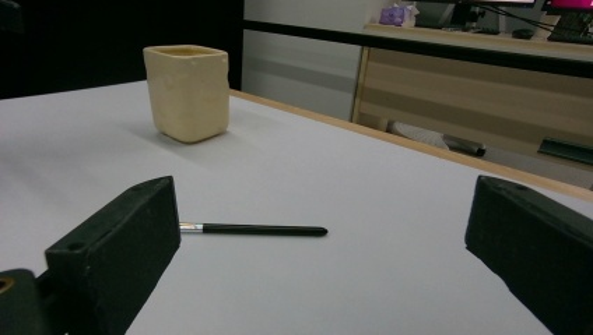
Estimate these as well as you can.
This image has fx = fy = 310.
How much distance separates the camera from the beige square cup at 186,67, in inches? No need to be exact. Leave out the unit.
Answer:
13
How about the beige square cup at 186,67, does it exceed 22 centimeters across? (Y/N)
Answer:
N
